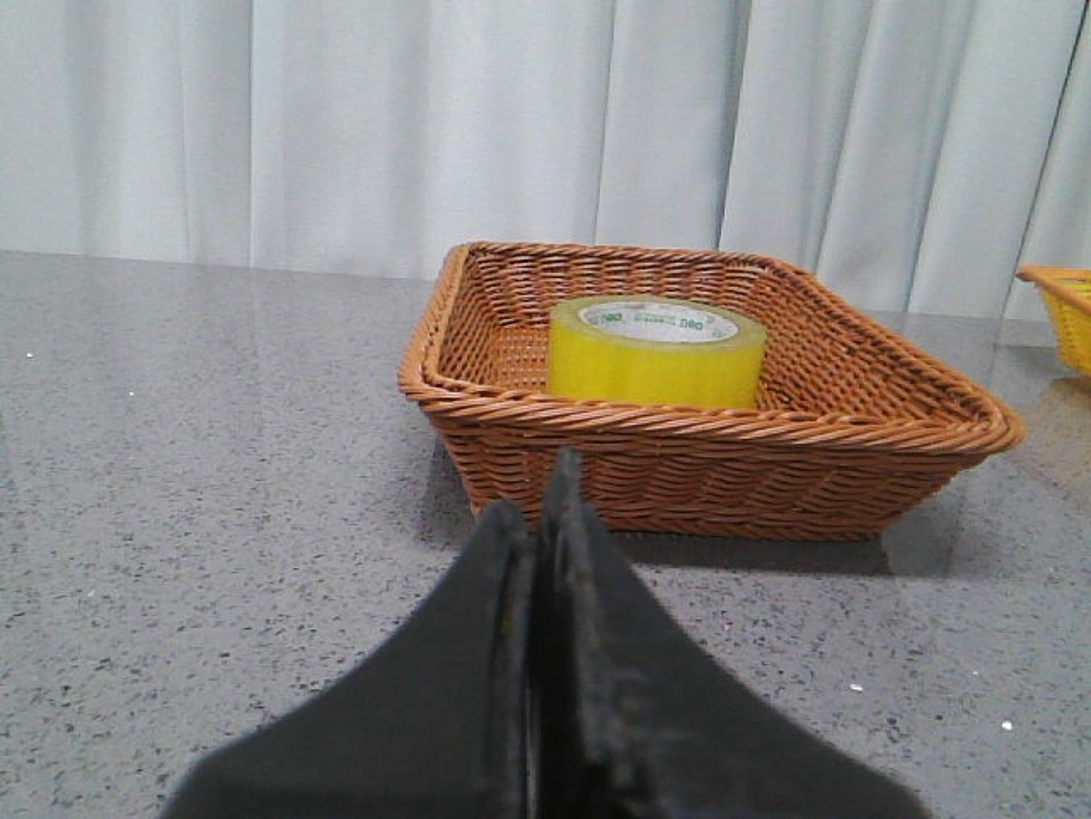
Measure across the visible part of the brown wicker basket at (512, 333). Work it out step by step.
Real size ≈ 23.8 cm
Opposite edges: (400, 374), (1012, 412)
Apparent size = √((1012 - 400)² + (412 - 374)²) = 613 px
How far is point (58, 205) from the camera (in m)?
0.760
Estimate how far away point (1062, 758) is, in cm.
24.2
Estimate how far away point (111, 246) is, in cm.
77.2
